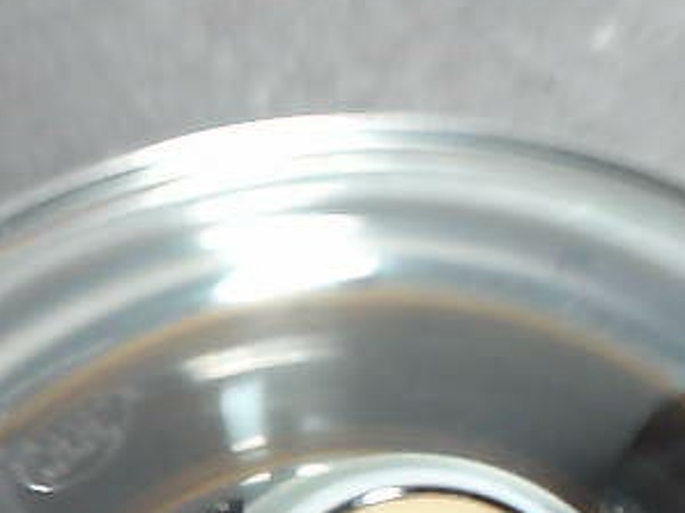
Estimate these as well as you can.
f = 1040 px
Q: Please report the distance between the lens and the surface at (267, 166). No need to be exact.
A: 19 centimetres
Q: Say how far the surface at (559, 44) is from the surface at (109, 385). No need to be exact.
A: 34 centimetres
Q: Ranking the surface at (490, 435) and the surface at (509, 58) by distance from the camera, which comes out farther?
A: the surface at (509, 58)
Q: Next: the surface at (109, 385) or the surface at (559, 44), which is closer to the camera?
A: the surface at (109, 385)
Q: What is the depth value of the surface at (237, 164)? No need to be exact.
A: 19 centimetres
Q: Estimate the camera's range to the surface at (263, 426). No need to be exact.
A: 19 centimetres
